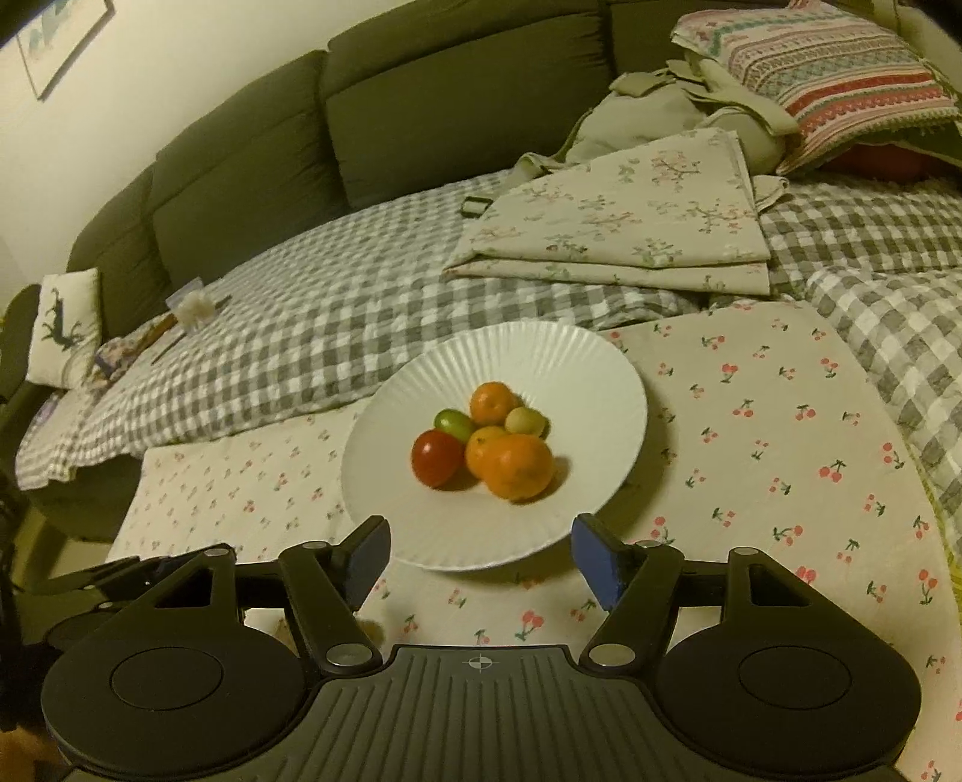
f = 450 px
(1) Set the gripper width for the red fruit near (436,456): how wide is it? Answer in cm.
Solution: Roughly 3.4 cm.
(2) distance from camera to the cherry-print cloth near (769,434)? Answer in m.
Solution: About 0.241 m from the camera.
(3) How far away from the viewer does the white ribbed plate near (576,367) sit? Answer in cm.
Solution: 31.8 cm from the camera.
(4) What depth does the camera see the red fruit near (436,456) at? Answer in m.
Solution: I'd estimate 0.292 m.
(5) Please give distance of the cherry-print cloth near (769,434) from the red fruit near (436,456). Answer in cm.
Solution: I get 21.7 cm.
